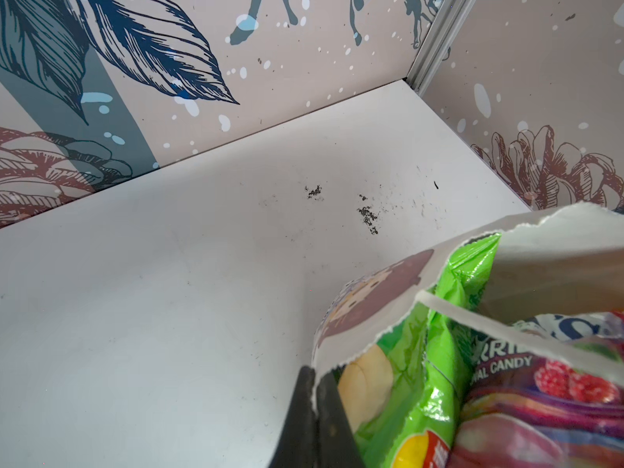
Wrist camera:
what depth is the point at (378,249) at Approximately 38.9 centimeters
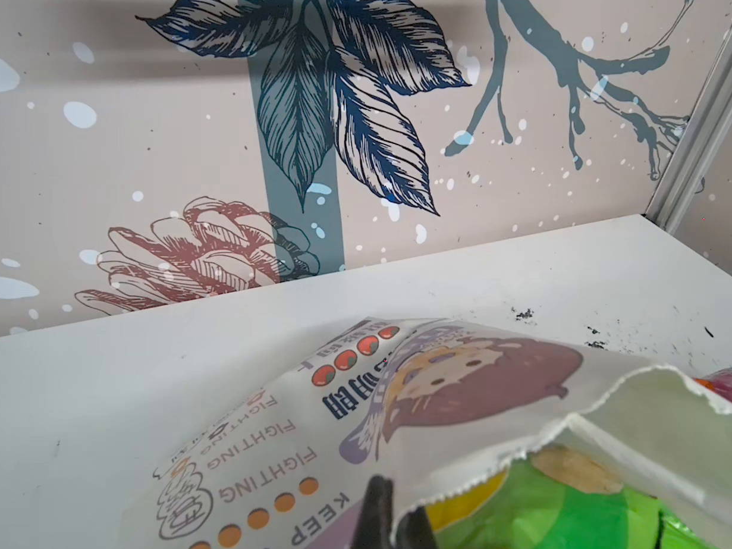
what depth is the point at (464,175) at Approximately 53.7 centimeters
